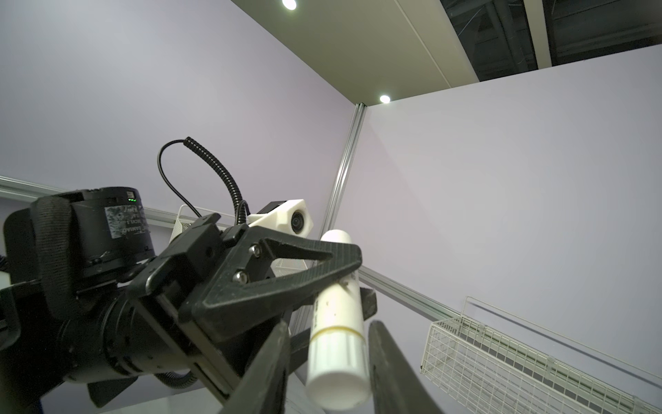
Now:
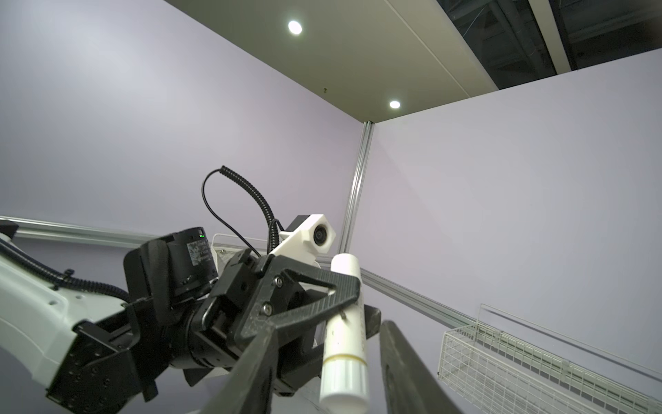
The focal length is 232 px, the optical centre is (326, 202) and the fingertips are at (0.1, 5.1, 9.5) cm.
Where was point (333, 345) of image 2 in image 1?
[328, 317]
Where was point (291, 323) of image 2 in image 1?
[276, 292]
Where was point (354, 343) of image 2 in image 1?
[354, 316]
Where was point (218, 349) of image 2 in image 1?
[161, 332]
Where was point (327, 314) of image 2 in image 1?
[322, 282]
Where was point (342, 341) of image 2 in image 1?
[340, 312]
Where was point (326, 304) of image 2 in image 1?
[321, 271]
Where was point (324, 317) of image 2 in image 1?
[318, 286]
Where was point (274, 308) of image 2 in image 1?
[250, 278]
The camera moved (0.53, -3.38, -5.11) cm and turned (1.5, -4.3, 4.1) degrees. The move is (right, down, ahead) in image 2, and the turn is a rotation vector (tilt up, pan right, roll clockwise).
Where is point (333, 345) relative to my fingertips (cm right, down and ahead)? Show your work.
Same point in image 1: (328, 317)
Lens distortion: small
With the camera's turn undone = (328, 317) rotated by (-1.5, 4.3, -4.1) degrees = (354, 324)
Parallax in x = 354 - 333 = 21 px
Pixels from centre = 354 - 326 = 28 px
Depth = (focal length * move right - pixels from centre * move ahead) / parallax = (232 * 0.53 - 28 * (-5.11)) / 21 = (122.96 - (-143.08)) / 21 = 266.04 / 21 = 12.7 cm
Right of the camera: about 0.4 cm
Down from the camera: about 7.3 cm
From the fingertips = (right, down, depth) - fingertips = (0.4, 7.3, 12.7) - (0.1, 5.1, 9.5) = (0.3, 2.2, 3.2) cm
Would closing now pinch that exact spot? no
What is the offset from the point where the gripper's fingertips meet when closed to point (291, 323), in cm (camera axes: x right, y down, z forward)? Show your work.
Same point in image 1: (276, 292)
Lens distortion: small, but non-square pixels can throw off triangulation
Depth: about 14.2 cm
Right of the camera: about -2.2 cm
Down from the camera: about 6.9 cm
From the fingertips = (right, down, depth) - fingertips = (-2.2, 6.9, 14.2) - (0.1, 5.1, 9.5) = (-2.3, 1.8, 4.7) cm
Would closing now pinch that exact spot? no
